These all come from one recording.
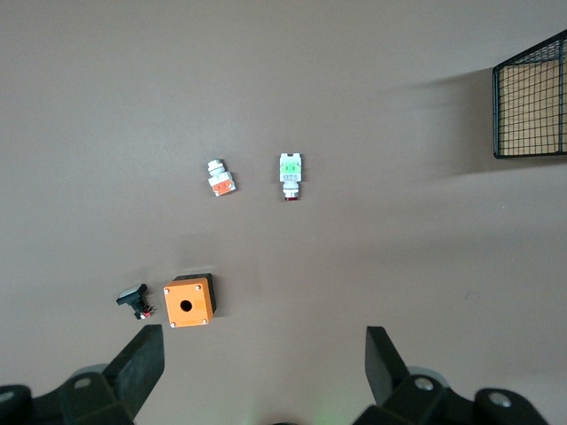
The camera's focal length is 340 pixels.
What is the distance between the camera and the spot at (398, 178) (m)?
0.625
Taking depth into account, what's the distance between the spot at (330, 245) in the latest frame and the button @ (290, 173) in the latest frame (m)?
0.158
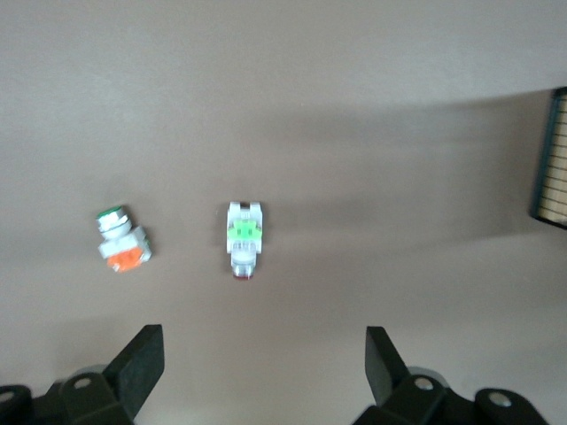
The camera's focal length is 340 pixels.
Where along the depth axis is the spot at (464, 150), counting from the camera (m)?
0.404
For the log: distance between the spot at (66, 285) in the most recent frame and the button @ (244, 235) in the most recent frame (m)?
0.210
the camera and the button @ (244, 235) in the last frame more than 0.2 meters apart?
Yes.
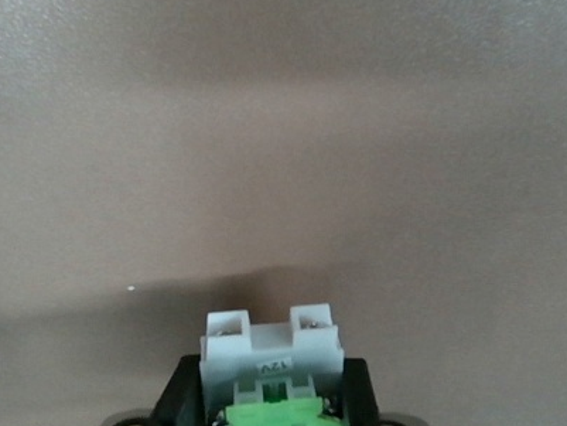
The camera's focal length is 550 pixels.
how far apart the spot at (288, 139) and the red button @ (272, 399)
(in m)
0.071
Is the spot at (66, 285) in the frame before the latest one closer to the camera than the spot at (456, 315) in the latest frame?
No.
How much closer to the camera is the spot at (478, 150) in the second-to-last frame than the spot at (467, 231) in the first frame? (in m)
0.226
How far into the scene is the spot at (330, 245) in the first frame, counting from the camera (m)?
0.648
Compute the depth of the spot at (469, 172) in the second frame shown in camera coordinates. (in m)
0.412
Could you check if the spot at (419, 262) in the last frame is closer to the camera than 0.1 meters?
No.
